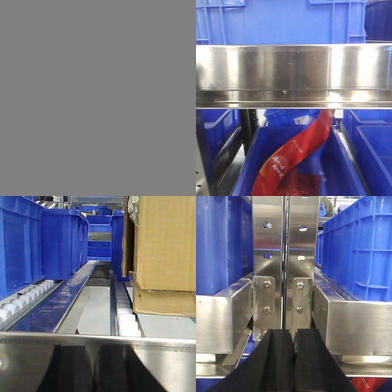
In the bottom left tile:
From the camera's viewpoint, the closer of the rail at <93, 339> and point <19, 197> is the rail at <93, 339>.
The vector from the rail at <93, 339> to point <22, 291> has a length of 38.8 cm.
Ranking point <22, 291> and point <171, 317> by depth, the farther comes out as point <22, 291>.
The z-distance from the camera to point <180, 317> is 40.0 cm.
